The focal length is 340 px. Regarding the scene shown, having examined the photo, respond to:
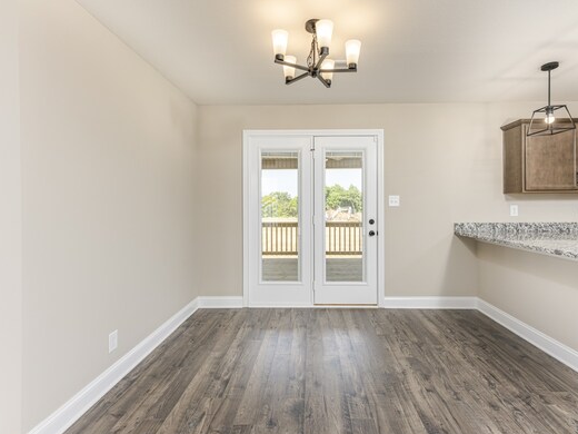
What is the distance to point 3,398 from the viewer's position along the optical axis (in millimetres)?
1636

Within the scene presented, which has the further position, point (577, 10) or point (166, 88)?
point (166, 88)

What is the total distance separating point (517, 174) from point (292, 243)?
2.60m

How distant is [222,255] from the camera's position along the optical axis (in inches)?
161

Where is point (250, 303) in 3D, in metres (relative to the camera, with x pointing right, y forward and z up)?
(-0.45, 4.07, -1.03)

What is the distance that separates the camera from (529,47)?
240cm

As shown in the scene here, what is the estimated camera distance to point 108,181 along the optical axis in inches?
94.7

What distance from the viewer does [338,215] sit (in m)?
3.99

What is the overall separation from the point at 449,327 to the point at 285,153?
2605mm

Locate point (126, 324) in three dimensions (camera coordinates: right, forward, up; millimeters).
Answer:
(-1204, 2595, -800)

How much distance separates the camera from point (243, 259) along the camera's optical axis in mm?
4056

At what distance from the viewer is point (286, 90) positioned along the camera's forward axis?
349cm

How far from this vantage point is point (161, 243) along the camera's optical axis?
3.20 m

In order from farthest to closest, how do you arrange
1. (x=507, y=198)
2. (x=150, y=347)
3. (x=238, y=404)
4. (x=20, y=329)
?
(x=507, y=198)
(x=150, y=347)
(x=238, y=404)
(x=20, y=329)

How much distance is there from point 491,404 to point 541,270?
1.34 m

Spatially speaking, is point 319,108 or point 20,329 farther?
point 319,108

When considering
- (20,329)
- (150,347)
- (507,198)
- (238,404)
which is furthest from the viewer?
(507,198)

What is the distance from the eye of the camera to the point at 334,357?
2658mm

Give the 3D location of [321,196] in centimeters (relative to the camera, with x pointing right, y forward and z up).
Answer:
(40, 398, 24)

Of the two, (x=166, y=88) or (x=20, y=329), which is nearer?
(x=20, y=329)

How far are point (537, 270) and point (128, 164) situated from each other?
3457 millimetres

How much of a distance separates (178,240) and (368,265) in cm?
215

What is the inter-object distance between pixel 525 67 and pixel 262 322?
3.41 metres
